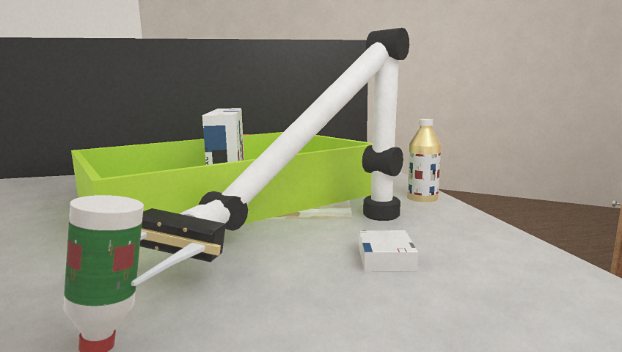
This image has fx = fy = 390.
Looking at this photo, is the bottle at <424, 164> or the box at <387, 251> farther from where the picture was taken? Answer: The bottle.
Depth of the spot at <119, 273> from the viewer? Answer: Approx. 337 millimetres.
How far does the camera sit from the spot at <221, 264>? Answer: Approx. 569 millimetres.
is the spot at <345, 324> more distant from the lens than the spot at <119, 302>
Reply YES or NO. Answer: YES.
